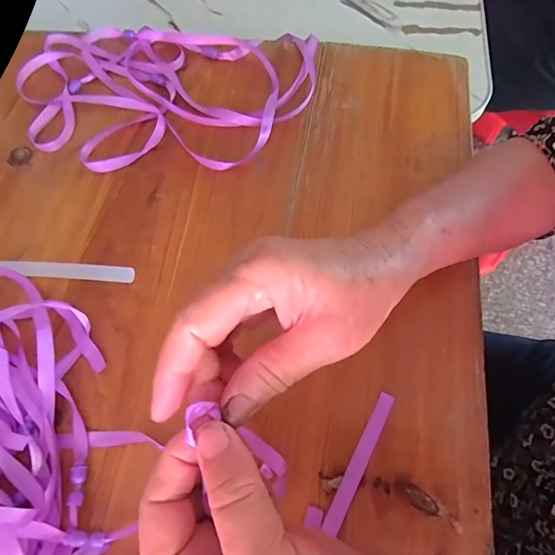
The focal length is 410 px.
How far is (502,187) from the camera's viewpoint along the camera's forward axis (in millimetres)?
278

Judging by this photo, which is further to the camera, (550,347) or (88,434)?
(550,347)

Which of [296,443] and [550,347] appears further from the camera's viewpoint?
[550,347]

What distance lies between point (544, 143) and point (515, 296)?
37.46 inches

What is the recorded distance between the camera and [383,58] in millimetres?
404

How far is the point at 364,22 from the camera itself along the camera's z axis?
20.44 inches

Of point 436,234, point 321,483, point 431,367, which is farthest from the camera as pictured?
point 431,367

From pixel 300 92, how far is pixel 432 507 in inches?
13.62

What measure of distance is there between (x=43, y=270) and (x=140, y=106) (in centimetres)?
17.9

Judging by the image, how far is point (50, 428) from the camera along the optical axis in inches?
10.40

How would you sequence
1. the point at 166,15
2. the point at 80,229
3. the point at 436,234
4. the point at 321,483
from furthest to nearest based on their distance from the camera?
the point at 166,15 > the point at 80,229 > the point at 321,483 > the point at 436,234

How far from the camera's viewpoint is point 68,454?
25.9 centimetres

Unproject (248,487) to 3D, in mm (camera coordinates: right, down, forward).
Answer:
(-11, 79, 154)

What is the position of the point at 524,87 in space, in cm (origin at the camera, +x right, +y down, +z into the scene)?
(43.0, -33.0, 71.5)

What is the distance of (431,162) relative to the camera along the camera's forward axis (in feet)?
1.153

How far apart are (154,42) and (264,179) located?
212mm

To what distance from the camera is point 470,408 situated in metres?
0.266

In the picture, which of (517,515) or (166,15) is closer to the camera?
(517,515)

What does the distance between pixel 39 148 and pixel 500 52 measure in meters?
0.751

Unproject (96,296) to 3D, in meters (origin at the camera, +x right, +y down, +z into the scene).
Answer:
(-0.136, 0.015, 0.308)

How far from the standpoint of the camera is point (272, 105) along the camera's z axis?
1.208ft

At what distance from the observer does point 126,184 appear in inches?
13.99

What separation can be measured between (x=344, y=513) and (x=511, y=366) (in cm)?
33.2
